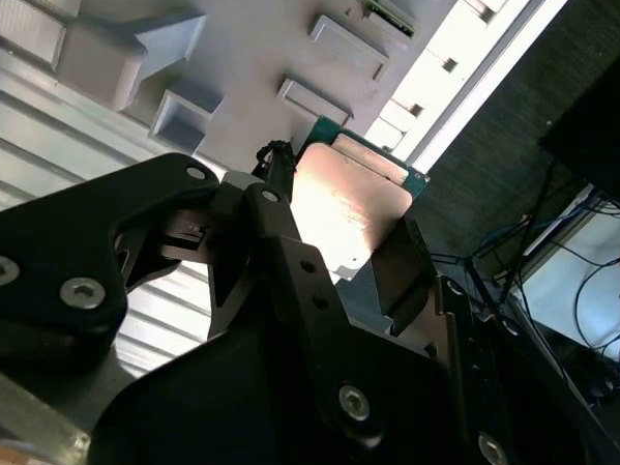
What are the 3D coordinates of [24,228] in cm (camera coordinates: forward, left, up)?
(7.1, 4.9, 0.1)

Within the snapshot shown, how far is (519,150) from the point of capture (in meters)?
1.198

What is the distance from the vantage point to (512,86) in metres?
1.098

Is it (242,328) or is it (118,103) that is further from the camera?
(118,103)

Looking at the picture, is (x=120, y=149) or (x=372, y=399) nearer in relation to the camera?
(x=372, y=399)

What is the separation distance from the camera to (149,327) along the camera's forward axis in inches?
17.24

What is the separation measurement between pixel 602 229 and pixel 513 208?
24.8 cm

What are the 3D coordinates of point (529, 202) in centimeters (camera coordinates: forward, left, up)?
(128.9, -69.8, 9.5)

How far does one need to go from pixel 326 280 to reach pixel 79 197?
0.175 feet

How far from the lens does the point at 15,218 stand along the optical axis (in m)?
0.072

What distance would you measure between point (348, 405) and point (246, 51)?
0.913 ft

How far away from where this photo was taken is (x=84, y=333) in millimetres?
61

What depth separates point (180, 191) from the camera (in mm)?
98

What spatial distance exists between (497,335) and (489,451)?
0.045 metres

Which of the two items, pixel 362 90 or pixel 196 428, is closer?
pixel 196 428

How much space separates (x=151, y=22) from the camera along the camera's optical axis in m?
0.203

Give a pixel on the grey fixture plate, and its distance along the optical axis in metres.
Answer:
(253, 42), 0.286 metres

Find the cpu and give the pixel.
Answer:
(347,199)

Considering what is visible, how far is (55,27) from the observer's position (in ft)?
0.943
